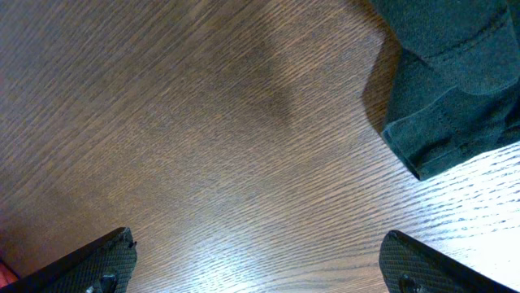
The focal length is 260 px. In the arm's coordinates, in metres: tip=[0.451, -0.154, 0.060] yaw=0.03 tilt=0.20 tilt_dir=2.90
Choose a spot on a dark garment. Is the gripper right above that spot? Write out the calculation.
Dark garment: at (452, 120)
Going straight down, the gripper lands at: (279, 165)
Gap right in the image: about 0.082 m
Gap up in the image: about 0.033 m
Image right, in the arm's axes = (cos(yaw), sin(yaw)) = (cos(0.03), sin(0.03)) = (1.000, 0.030)
Image up, in the arm's axes = (-sin(yaw), cos(yaw)) = (-0.030, 1.000)
Move = gap right * image right + gap up * image up = 0.082 * (1.000, 0.030) + 0.033 * (-0.030, 1.000) = (0.081, 0.035) m
New position = tip + move = (0.451, -0.154) + (0.081, 0.035) = (0.532, -0.119) m
Distance to move = sqrt(0.081^2 + 0.035^2) = 0.088 m
Lined up (within 0.02 m)? 0.088 >= 0.02, so no
